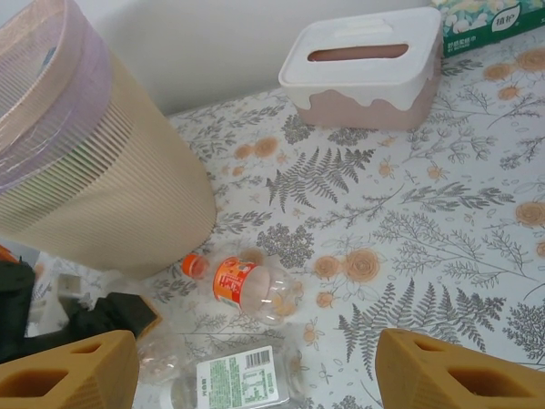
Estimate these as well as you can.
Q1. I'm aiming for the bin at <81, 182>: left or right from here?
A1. left

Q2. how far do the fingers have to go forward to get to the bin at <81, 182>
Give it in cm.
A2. 28.1

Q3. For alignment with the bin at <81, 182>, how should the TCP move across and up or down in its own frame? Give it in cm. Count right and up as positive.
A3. [-18.1, -6.0]

